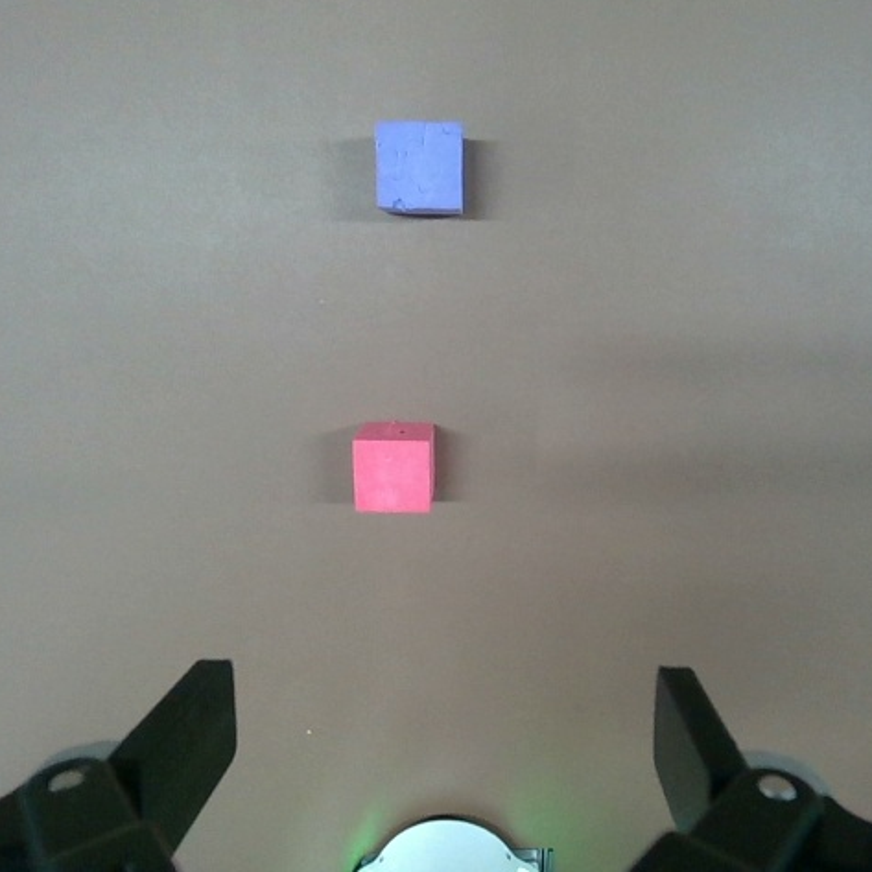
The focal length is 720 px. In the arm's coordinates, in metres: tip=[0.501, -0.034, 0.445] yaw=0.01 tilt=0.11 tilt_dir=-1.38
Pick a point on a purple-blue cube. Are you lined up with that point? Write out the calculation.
Purple-blue cube: at (421, 153)
Where the gripper would land: (467, 406)
Error right in the picture ~ -0.026 m
Error up in the picture ~ 0.192 m
Picture right, in the arm's axes = (cos(yaw), sin(yaw)) = (cos(0.01), sin(0.01)) = (1.000, 0.010)
Picture up, in the arm's axes = (-sin(yaw), cos(yaw)) = (-0.010, 1.000)
Move = error right * picture right + error up * picture up = -0.026 * (1.000, 0.010) + 0.192 * (-0.010, 1.000) = (-0.028, 0.192) m
Goal = tip + move = (0.501, -0.034) + (-0.028, 0.192) = (0.473, 0.158) m
Length of the move = sqrt((-0.028)**2 + 0.192**2) = 0.194 m
Lined up (within 0.02 m)? 0.194 >= 0.02, so no
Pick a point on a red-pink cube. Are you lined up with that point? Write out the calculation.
Red-pink cube: at (393, 448)
Where the gripper would land: (467, 406)
Error right in the picture ~ -0.057 m
Error up in the picture ~ -0.022 m
Picture right, in the arm's axes = (cos(yaw), sin(yaw)) = (cos(0.01), sin(0.01)) = (1.000, 0.010)
Picture up, in the arm's axes = (-sin(yaw), cos(yaw)) = (-0.010, 1.000)
Move = error right * picture right + error up * picture up = -0.057 * (1.000, 0.010) + (-0.022) * (-0.010, 1.000) = (-0.057, -0.023) m
Goal = tip + move = (0.501, -0.034) + (-0.057, -0.023) = (0.444, -0.057) m
Length of the move = sqrt((-0.057)**2 + (-0.023)**2) = 0.061 m
Lined up (within 0.02 m)? 0.061 >= 0.02, so no
